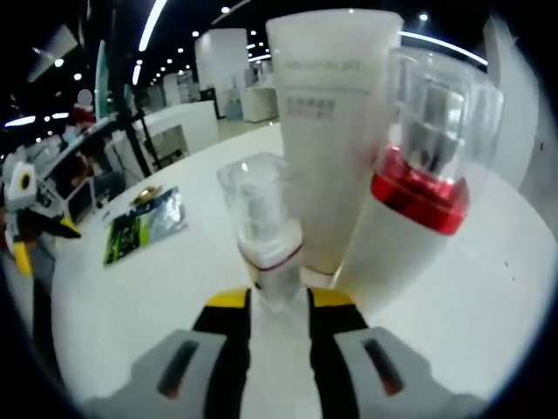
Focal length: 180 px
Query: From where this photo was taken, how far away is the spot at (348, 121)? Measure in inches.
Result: 2.4 inches.
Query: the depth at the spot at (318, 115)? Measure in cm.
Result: Maybe 6.6 centimeters.
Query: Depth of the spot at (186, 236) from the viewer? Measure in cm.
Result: Roughly 20.5 centimeters from the viewpoint.
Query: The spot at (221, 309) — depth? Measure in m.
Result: That's 0.082 meters.
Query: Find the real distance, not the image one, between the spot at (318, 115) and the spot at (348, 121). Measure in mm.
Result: 12 millimeters
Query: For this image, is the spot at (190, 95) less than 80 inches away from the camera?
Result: No.
